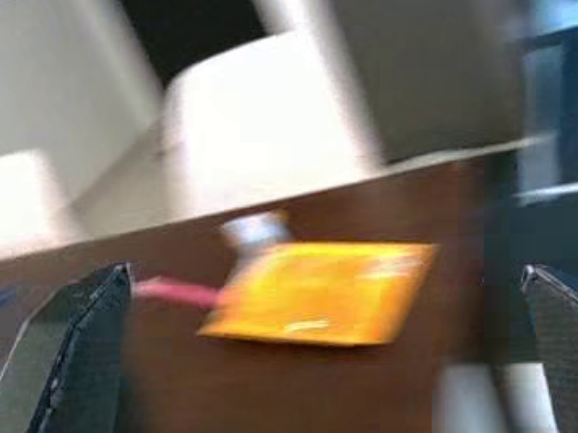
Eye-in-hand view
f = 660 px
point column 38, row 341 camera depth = 8 cm
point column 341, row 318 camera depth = 50 cm
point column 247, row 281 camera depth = 61 cm
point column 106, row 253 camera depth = 85 cm
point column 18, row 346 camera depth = 9 cm
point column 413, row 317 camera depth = 49 cm
